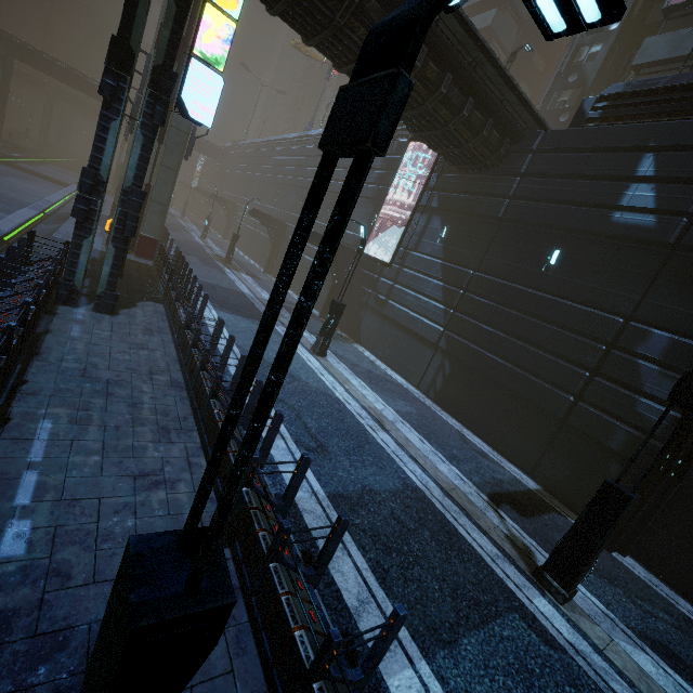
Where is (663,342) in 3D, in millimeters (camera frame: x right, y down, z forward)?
(8919, -107, 9758)

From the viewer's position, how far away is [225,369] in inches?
394

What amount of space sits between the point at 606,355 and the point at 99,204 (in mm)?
15183

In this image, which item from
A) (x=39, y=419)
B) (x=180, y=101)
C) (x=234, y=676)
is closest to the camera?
(x=234, y=676)

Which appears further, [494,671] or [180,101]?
[180,101]

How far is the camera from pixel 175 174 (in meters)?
17.5

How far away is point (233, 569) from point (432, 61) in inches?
592

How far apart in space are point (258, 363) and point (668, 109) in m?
16.2

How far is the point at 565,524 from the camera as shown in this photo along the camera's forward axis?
32.0 ft

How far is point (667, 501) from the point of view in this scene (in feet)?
29.3

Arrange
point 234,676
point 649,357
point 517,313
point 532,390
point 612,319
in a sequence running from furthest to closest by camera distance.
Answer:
point 517,313 → point 532,390 → point 612,319 → point 649,357 → point 234,676

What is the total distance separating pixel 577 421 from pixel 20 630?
42.5 feet

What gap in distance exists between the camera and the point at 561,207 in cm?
1269

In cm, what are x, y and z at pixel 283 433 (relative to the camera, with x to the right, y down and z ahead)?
(-148, 204, 811)

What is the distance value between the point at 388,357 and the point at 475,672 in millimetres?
14402

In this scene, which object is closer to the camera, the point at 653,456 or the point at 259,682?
the point at 259,682

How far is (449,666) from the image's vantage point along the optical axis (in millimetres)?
4555

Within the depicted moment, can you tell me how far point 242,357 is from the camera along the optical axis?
8070 millimetres

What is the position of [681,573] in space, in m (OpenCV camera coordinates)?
(8.50, 5.75, 8.79)

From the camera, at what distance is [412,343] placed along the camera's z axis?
1739 cm

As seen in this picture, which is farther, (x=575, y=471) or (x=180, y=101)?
(x=575, y=471)

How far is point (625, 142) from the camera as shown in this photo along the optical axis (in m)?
11.5

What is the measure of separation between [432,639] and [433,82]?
14.9m
